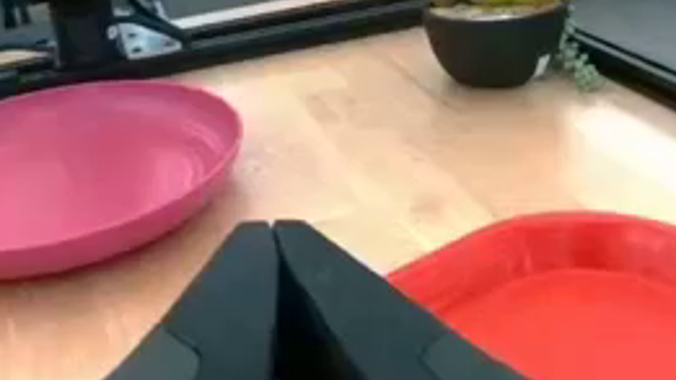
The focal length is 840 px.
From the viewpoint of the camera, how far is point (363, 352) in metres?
0.072

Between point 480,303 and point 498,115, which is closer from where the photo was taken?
point 480,303

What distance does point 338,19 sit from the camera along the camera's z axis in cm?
76.7

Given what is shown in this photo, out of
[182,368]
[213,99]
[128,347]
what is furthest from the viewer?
[213,99]

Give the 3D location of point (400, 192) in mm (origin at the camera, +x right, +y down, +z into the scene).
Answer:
(34, 0, 501)

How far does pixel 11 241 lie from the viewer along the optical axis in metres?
0.468

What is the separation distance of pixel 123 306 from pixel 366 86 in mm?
310

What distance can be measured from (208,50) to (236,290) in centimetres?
67.3

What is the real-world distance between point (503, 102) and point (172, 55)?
290 mm

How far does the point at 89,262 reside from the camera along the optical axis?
0.432 meters

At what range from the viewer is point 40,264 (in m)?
0.418

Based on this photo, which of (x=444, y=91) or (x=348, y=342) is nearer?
(x=348, y=342)

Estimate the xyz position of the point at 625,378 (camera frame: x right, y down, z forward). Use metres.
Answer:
(0.106, 0.070, 0.347)

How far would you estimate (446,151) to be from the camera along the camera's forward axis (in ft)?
1.777

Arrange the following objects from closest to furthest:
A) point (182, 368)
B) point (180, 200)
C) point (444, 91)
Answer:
point (182, 368)
point (180, 200)
point (444, 91)

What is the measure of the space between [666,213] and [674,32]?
2731mm

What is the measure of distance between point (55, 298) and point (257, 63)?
367 mm

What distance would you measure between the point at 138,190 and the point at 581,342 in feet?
0.901

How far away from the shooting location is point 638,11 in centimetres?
319.2

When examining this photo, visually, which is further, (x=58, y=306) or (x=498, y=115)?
(x=498, y=115)

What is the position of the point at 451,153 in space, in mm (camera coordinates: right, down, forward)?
(68, -24, 541)

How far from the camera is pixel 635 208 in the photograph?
1.520 ft

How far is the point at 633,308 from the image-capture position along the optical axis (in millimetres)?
385
